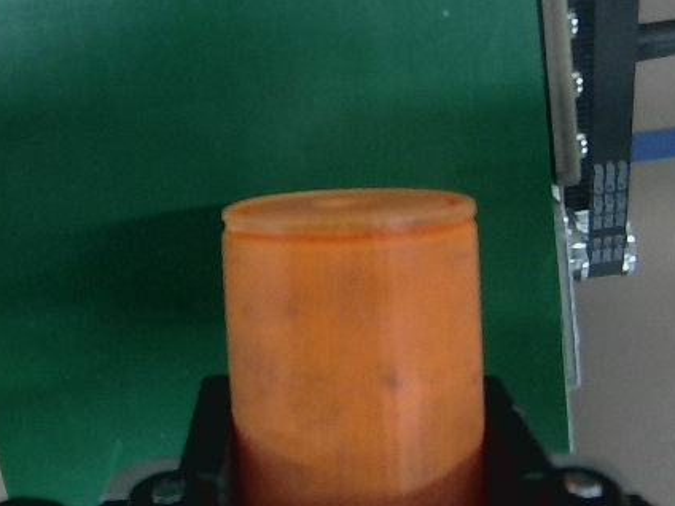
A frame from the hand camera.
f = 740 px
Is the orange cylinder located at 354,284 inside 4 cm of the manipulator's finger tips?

Nope.

